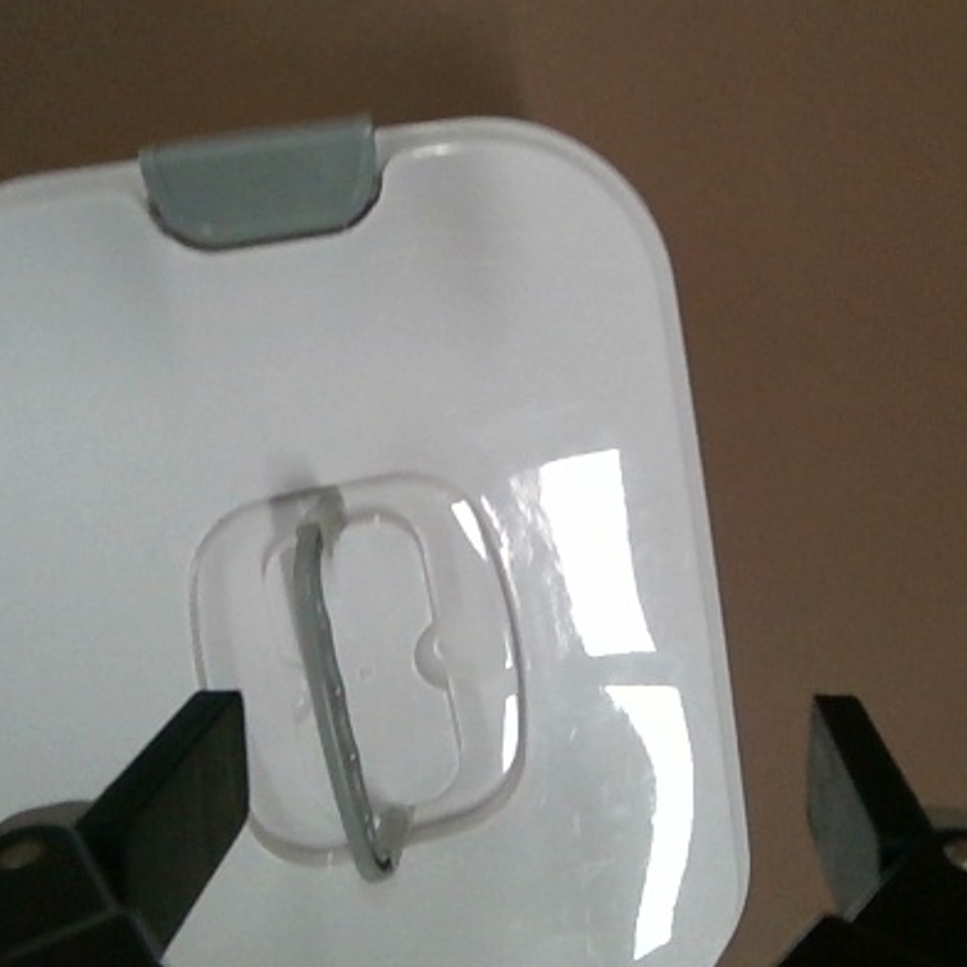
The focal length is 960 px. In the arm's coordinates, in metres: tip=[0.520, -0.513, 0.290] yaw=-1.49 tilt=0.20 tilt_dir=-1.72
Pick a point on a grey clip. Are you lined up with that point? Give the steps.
Grey clip: pixel (275, 183)
Going straight down, the gripper lands at: (467, 526)
Gap right in the picture ≈ -0.051 m
Gap up in the picture ≈ 0.105 m
Picture right, in the arm's axes = (cos(yaw), sin(yaw)) = (cos(-1.49), sin(-1.49)) = (0.081, -0.997)
Picture up, in the arm's axes = (-sin(yaw), cos(yaw)) = (0.997, 0.081)
Move = gap right × picture right + gap up × picture up = -0.051 × (0.081, -0.997) + 0.105 × (0.997, 0.081) = (0.101, 0.059) m
Target = tip + move = (0.520, -0.513) + (0.101, 0.059) = (0.621, -0.454) m
Distance to move = √(0.101² + 0.059²) = 0.117 m
Lined up (within 0.02 m)? 0.117 ≥ 0.02, so no
